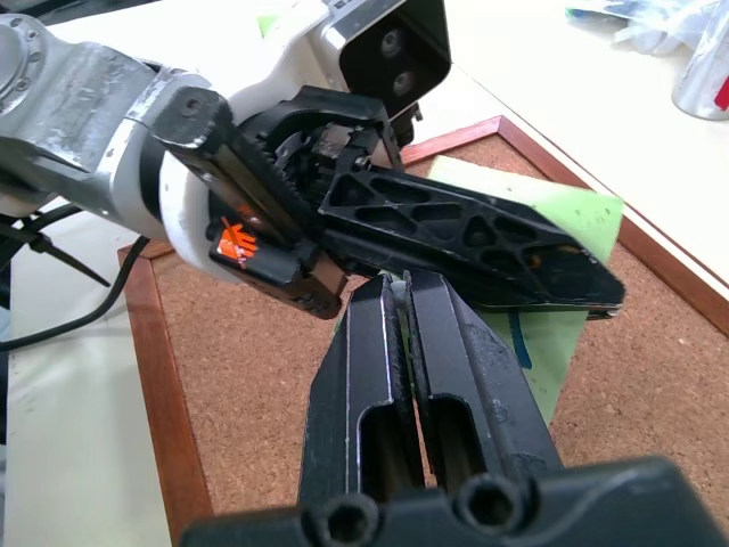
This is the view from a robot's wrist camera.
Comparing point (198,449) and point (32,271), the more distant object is point (32,271).
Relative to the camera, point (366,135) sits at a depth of 0.126 m.
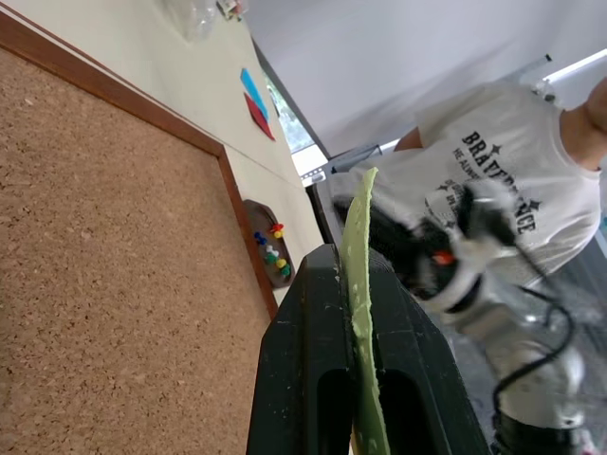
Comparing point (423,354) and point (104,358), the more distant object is point (104,358).
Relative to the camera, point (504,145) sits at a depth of 0.850 m.
